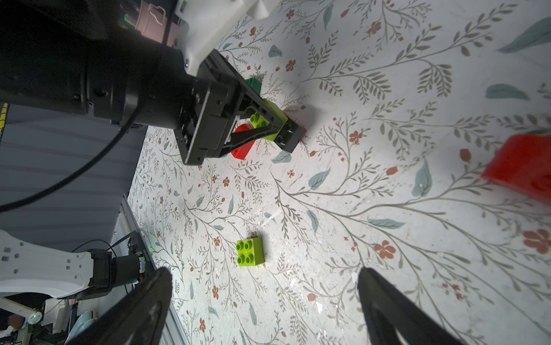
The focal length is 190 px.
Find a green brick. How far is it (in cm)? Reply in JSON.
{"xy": [249, 247], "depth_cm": 25.6}
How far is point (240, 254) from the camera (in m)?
0.27
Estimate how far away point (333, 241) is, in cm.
21.1
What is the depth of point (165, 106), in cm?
14.6
